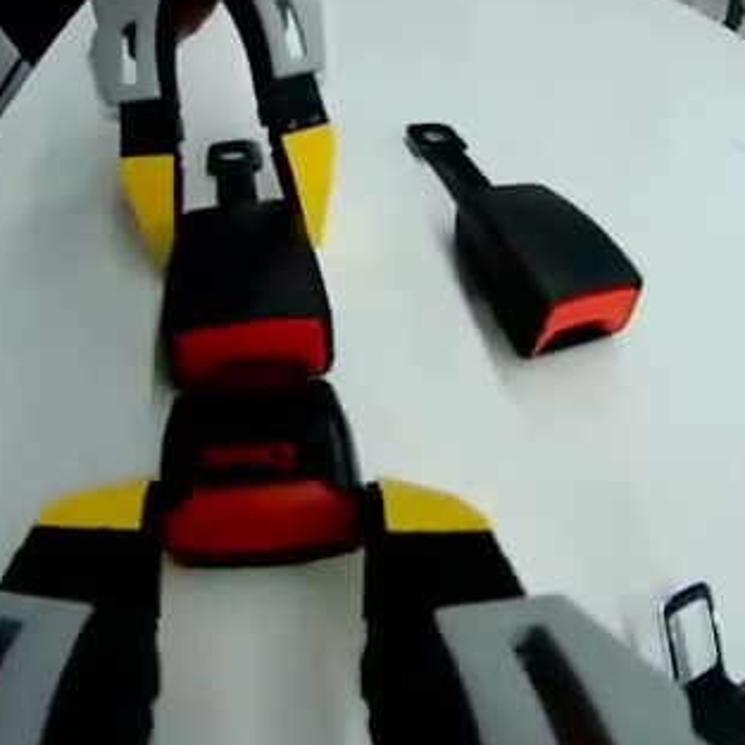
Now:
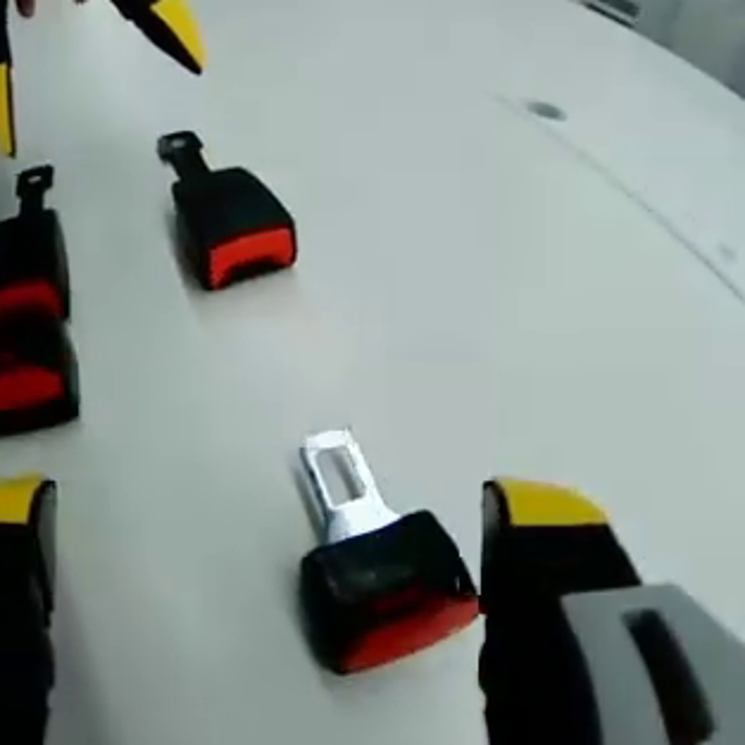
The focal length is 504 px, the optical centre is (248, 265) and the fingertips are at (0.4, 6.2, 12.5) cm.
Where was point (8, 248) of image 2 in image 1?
[222, 262]
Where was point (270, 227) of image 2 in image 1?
[619, 284]
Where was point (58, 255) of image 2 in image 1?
[314, 283]
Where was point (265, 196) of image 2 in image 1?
[600, 238]
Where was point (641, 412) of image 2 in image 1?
out of view
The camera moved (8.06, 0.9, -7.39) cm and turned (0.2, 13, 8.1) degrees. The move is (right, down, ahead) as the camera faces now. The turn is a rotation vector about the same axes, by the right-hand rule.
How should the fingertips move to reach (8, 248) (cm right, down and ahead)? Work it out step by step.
Same point in image 1: (222, 262)
Lens distortion: too large to triangulate
Depth by eye ≈ 23.2 cm
Right of the camera ≈ -12.0 cm
Down from the camera ≈ -0.8 cm
Offset = (right, down, depth) − fingertips = (-12.0, -0.8, 23.2) − (0.4, 6.2, 12.5) = (-12.4, -7.0, 10.7) cm
Between the fingers? no
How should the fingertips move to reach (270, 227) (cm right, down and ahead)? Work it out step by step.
Same point in image 1: (619, 284)
Lens distortion: too large to triangulate
Depth by eye ≈ 23.6 cm
Right of the camera = (x − centre x) × depth ÷ focal length = (270 − 248) × 23.6 ÷ 504 = 1.0 cm
Down from the camera = (y − centre y) × depth ÷ focal length = (227 − 265) × 23.6 ÷ 504 = -1.8 cm
Offset = (right, down, depth) − fingertips = (1.0, -1.8, 23.6) − (0.4, 6.2, 12.5) = (0.6, -8.0, 11.1) cm
Between the fingers? no
